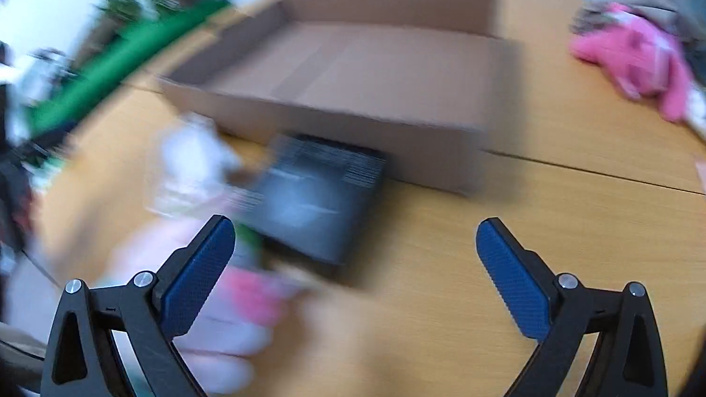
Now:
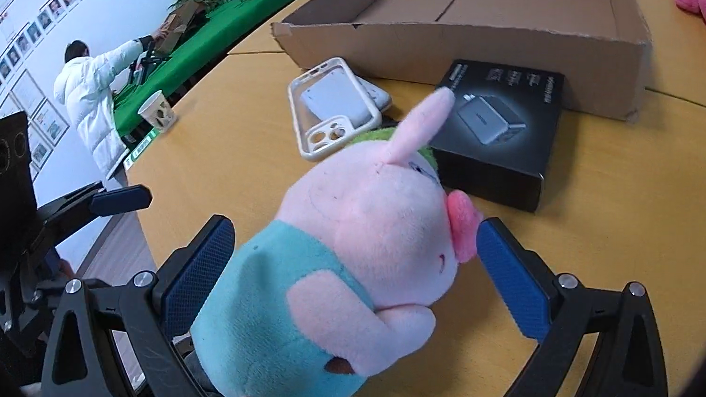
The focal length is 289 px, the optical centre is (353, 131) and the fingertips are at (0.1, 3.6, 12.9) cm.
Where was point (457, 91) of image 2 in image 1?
[288, 170]
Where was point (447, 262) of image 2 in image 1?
[238, 326]
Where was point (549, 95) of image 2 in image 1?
[373, 178]
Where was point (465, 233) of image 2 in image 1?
[257, 306]
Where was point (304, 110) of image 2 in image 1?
[163, 167]
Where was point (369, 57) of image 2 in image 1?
[231, 120]
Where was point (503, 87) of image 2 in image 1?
[331, 169]
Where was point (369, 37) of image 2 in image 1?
[229, 105]
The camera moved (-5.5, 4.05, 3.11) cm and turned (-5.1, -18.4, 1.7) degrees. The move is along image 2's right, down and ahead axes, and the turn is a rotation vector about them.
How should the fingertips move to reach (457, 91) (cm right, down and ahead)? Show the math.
Match in image 1: (288, 170)
Lens distortion: too large to triangulate
Depth by eye ≈ 20.4 cm
Right of the camera ≈ 7.7 cm
Down from the camera ≈ -3.0 cm
Offset = (right, down, depth) - fingertips = (7.7, -3.0, 20.4) - (0.1, 3.6, 12.9) = (7.6, -6.6, 7.5) cm
Between the fingers? no
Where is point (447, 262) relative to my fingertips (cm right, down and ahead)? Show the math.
Match in image 1: (238, 326)
Lens distortion: too large to triangulate
Depth by eye ≈ 11.5 cm
Right of the camera ≈ 4.2 cm
Down from the camera ≈ 5.8 cm
Offset = (right, down, depth) - fingertips = (4.2, 5.8, 11.5) - (0.1, 3.6, 12.9) = (4.1, 2.2, -1.4) cm
Between the fingers? maybe
